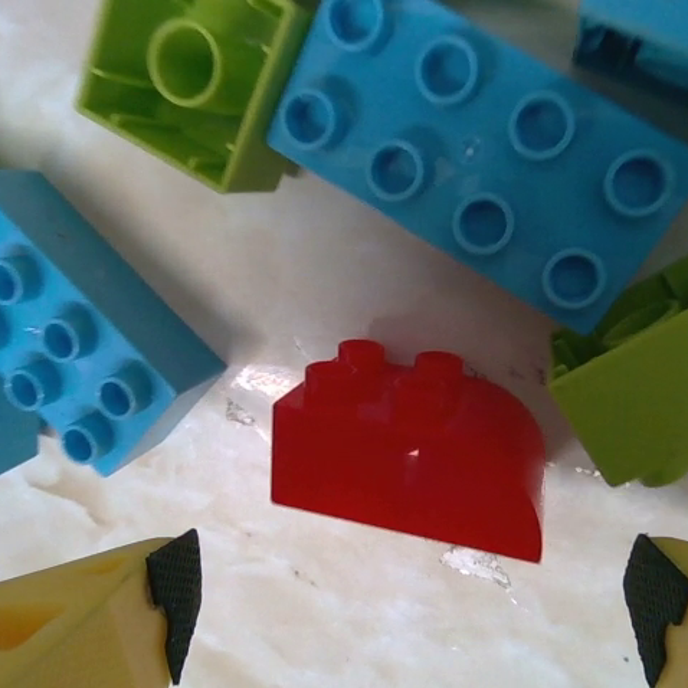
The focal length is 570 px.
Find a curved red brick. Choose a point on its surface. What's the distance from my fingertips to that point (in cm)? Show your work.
Where the fingertips would meet: pixel (411, 565), depth ≈ 9.3 cm
Curved red brick: pixel (408, 454), depth ≈ 9.3 cm
Ahead = object depth - fingertip depth = 9.3 - 9.3 = 0.0 cm
Right of the fingertips ≈ -0.1 cm
Down from the fingertips ≈ -1.9 cm
Total distance = √(ahead² + right² + down²) = √(0.0² + (-0.1)² + (-1.9)²) = 1.9 cm
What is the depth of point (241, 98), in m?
0.099
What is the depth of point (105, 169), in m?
0.125
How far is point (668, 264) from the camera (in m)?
0.103
